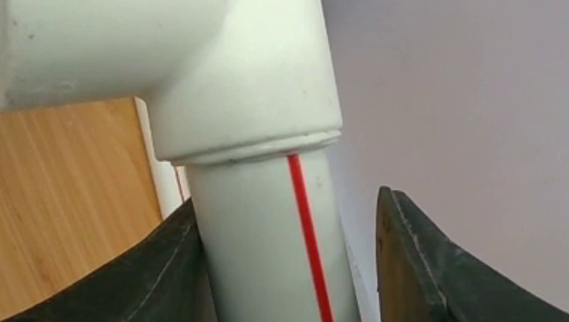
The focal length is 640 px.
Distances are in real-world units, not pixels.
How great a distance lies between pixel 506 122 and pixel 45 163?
1.151 ft

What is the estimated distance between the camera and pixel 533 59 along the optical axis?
0.465 meters

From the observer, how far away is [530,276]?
0.534 m

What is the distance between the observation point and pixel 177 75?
0.098m

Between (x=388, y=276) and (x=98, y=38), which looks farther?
(x=388, y=276)

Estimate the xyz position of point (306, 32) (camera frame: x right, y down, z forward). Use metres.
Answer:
(0.004, -0.021, 0.103)

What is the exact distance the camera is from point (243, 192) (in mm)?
103

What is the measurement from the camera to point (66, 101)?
9.3cm

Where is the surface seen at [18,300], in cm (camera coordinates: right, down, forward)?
(-18.3, 9.6, 45.0)

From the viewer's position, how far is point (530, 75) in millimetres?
471

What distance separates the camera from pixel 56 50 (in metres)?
0.085

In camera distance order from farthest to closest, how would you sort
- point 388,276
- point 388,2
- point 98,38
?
point 388,2
point 388,276
point 98,38

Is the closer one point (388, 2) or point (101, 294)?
point (101, 294)

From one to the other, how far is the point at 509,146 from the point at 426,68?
0.307 feet

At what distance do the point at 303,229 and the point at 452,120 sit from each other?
0.451 metres

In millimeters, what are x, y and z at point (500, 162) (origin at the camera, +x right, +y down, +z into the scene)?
(175, 1, 514)

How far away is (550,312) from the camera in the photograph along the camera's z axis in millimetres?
79

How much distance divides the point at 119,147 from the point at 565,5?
1.141ft

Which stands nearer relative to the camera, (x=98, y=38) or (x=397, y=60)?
(x=98, y=38)

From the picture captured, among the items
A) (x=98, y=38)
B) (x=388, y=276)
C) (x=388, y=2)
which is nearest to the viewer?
(x=98, y=38)

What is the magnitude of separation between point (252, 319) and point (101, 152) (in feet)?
1.373

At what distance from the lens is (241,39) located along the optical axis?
0.097m

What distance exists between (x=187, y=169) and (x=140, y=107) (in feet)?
1.331
